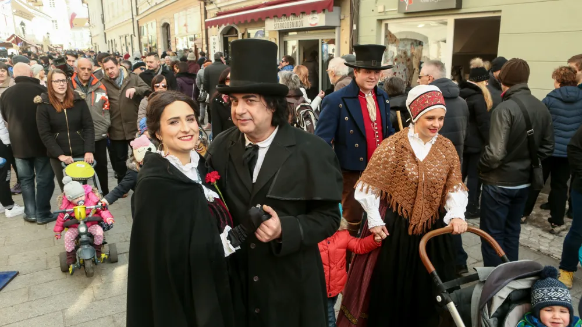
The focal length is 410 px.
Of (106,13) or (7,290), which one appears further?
(106,13)

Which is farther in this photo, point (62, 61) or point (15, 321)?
point (62, 61)

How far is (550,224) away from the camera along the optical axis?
5.21 m

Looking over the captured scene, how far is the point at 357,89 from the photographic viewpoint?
12.2 ft

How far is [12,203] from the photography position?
5984 millimetres

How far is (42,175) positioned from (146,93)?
1.78 m

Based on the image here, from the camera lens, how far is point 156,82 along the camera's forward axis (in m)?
5.12

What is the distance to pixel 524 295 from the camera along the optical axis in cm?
222

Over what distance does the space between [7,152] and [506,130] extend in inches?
263

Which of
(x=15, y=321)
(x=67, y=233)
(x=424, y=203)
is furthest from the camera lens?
(x=67, y=233)

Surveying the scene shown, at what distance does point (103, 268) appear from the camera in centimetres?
431

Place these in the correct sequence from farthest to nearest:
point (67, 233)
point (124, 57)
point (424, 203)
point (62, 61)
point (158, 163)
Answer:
point (124, 57) → point (62, 61) → point (67, 233) → point (424, 203) → point (158, 163)

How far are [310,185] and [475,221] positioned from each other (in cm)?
419

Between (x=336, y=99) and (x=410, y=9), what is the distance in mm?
5872

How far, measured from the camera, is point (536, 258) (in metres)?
4.37

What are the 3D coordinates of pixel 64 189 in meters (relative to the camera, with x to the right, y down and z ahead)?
(-2.28, 0.27, 4.12)

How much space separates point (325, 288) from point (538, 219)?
452 cm

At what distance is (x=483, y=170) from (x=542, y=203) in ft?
10.2

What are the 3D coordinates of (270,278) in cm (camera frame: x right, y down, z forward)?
(-10, 54, 194)

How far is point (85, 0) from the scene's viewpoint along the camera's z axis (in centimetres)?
6438

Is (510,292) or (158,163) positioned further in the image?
(510,292)

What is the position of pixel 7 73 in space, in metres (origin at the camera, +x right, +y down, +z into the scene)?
(-4.20, -1.34, 6.07)

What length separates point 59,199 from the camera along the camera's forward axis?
13.9 feet
